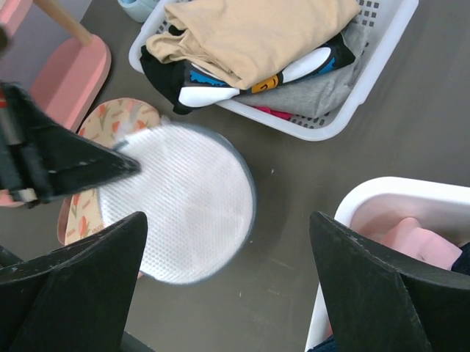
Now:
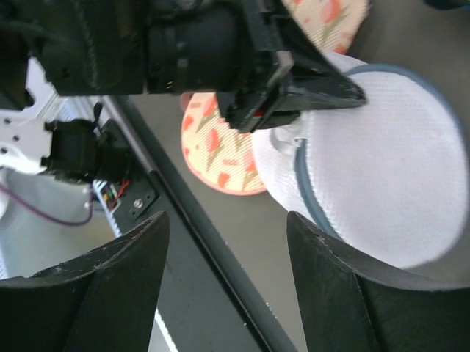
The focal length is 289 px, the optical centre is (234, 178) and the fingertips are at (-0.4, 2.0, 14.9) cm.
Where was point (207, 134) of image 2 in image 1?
[79, 222]
